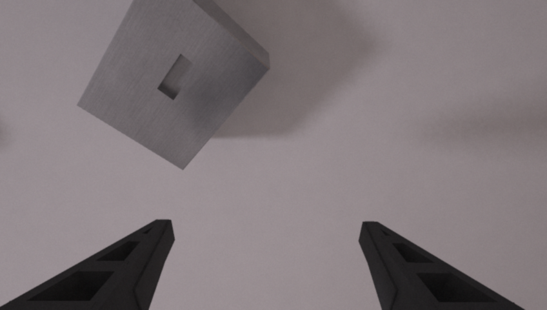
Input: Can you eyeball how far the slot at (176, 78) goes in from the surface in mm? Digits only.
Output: 4
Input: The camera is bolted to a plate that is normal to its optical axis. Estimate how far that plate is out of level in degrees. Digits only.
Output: 32
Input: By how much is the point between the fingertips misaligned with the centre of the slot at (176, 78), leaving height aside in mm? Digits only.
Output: 57
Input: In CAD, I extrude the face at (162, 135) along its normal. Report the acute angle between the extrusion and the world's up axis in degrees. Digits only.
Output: 0
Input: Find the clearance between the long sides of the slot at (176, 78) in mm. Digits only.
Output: 8
